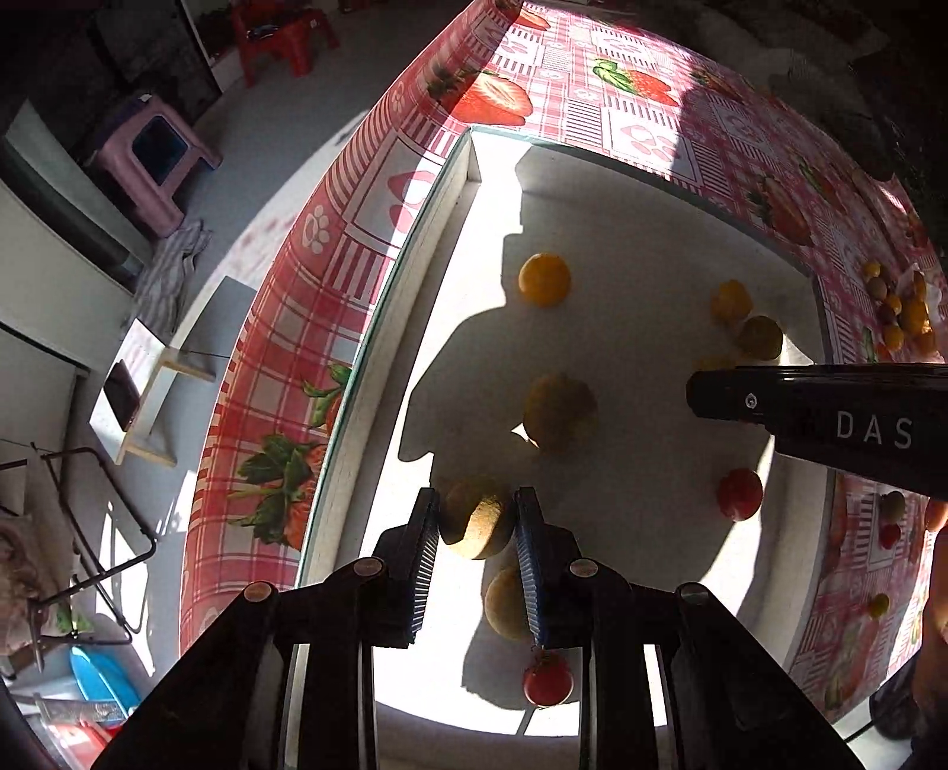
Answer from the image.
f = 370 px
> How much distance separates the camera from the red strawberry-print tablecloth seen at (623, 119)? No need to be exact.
Around 19 centimeters.
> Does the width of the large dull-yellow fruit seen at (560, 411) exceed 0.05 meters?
No
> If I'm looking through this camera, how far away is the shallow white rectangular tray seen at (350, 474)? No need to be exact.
Maybe 12 centimeters.
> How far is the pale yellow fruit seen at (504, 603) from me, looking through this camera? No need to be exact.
10 centimeters from the camera.
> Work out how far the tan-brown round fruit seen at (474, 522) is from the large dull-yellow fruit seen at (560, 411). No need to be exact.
About 4 centimeters.
